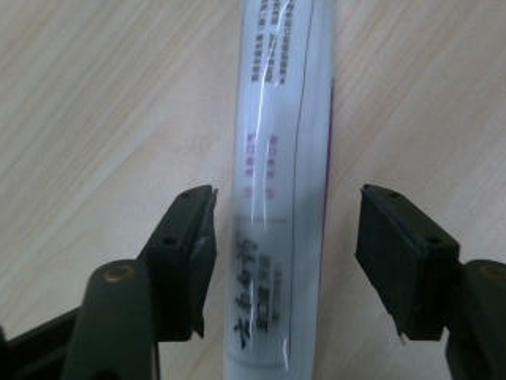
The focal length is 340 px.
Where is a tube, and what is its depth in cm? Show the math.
Pixel: (285, 78)
Opposite edges: (232, 187), (325, 192)
Span in the image = √((325 − 232)² + (192 − 187)²) = 93 px
Physical span ≈ 3.1 cm
Depth = focal length × physical span / span in the image = 340 × 3.1 / 93 = 11.3 cm
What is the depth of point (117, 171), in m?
0.134
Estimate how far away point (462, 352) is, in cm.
6.5
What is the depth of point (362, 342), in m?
0.133
